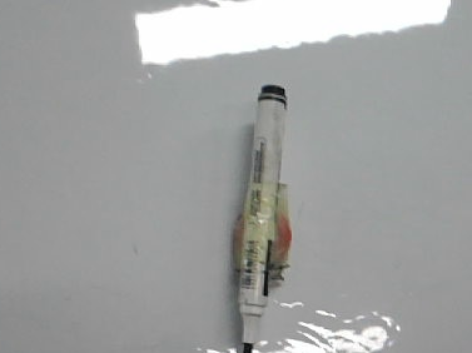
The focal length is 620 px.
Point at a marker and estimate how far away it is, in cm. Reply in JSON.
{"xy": [272, 104], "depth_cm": 30.6}
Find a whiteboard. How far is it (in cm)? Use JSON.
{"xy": [63, 178], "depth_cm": 31.3}
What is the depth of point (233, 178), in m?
0.329
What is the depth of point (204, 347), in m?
0.314
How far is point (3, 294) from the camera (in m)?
0.300
